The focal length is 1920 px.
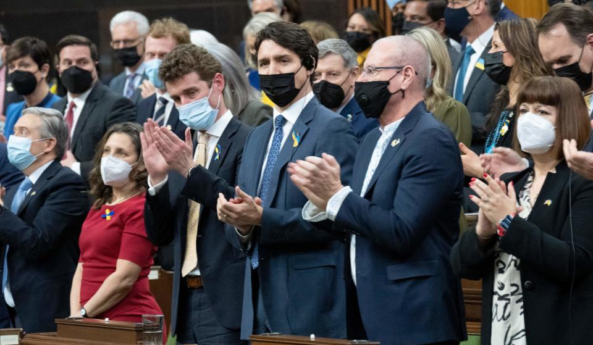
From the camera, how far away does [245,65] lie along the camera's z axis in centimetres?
1449

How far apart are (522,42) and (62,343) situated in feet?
8.50

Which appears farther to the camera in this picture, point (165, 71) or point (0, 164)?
point (0, 164)

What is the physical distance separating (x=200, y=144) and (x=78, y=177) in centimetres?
184

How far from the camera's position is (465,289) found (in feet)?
30.5

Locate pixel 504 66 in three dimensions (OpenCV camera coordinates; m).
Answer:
(0.98, -0.50, 9.08)

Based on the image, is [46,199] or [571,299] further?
[46,199]

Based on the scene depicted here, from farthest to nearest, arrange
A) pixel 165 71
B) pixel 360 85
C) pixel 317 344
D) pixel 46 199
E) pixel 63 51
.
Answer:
pixel 63 51 → pixel 46 199 → pixel 165 71 → pixel 360 85 → pixel 317 344

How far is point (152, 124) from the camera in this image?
8.40 metres

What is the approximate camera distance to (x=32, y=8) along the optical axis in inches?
747

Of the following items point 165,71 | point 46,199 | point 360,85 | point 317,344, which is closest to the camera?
point 317,344

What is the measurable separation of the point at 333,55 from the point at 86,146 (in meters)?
2.27

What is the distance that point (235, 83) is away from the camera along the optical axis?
10.6 metres

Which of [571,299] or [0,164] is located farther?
[0,164]

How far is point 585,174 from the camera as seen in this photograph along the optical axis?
604 centimetres

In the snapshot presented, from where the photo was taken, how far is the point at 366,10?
14.3m

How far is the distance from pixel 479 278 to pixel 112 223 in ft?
10.0

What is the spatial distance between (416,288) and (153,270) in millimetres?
5012

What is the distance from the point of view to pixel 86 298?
9297 millimetres

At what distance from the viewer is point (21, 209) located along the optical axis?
10.4 meters

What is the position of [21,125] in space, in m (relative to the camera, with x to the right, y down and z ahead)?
(-1.55, -0.26, 10.82)

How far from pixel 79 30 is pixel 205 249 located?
10795mm

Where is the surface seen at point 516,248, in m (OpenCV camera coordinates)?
(0.71, 0.25, 6.23)
